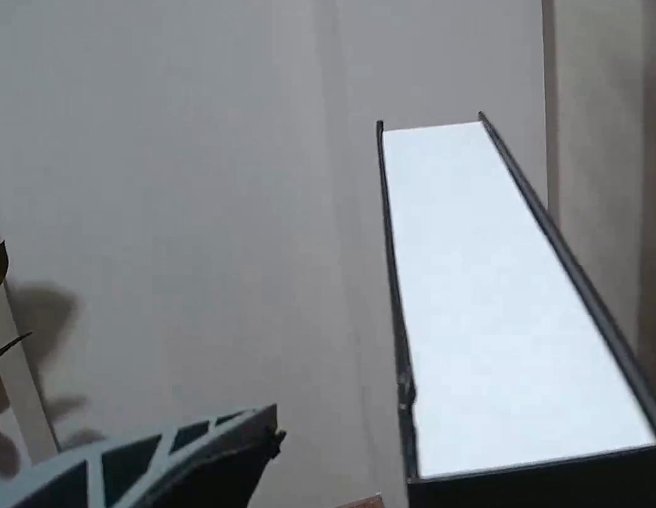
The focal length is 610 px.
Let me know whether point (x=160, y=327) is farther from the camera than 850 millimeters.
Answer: Yep.
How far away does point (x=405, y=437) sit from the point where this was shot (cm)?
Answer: It's 9.0 centimeters away.
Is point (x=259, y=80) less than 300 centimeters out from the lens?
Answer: Yep.
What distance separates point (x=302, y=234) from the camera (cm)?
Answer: 158.2 centimeters or so.
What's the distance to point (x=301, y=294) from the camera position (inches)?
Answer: Somewhere near 64.0 inches.
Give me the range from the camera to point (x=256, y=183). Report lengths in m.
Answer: Estimated at 1.525 meters.
